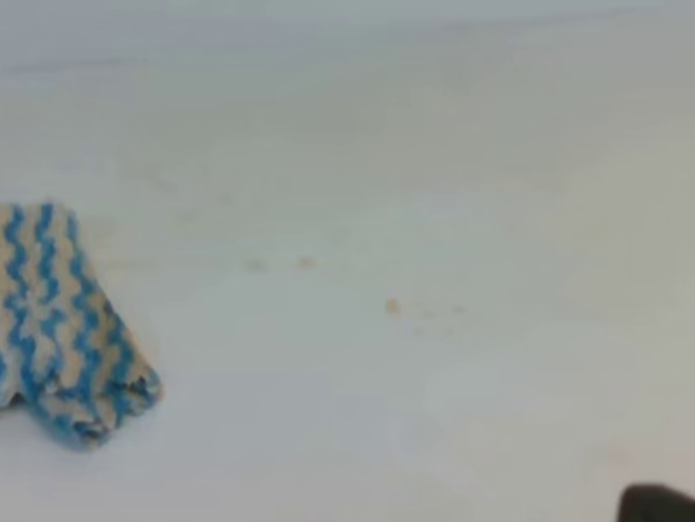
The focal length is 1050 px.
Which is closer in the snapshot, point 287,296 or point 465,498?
point 465,498

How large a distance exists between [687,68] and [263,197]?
0.668 feet

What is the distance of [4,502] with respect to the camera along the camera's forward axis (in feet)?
1.083

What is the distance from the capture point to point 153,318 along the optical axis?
1.302 feet

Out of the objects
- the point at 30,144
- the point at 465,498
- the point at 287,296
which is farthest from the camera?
the point at 30,144

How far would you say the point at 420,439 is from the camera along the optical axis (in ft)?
1.108

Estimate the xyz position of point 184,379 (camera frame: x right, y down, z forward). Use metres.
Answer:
(-0.058, 0.042, 0.369)

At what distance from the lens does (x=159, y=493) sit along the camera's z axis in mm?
329

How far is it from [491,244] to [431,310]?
0.044 m

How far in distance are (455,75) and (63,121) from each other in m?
0.197

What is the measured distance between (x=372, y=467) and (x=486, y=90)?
23.7 cm

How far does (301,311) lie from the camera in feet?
1.292

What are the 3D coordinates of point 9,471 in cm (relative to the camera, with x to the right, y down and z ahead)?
(-11.2, 7.0, 34.0)

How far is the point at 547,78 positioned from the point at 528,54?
27 millimetres

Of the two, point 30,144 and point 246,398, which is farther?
point 30,144

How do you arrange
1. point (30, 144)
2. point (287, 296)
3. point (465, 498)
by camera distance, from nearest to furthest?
1. point (465, 498)
2. point (287, 296)
3. point (30, 144)

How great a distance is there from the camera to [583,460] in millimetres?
325

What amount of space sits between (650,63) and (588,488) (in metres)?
0.259

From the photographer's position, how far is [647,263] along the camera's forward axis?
39.5 centimetres

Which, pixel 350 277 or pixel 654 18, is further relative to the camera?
pixel 654 18

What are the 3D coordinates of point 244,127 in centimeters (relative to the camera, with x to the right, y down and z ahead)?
(-5.0, -6.5, 50.6)

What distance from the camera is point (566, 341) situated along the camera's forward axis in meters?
0.367

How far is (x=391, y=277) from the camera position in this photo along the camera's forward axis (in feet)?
1.329
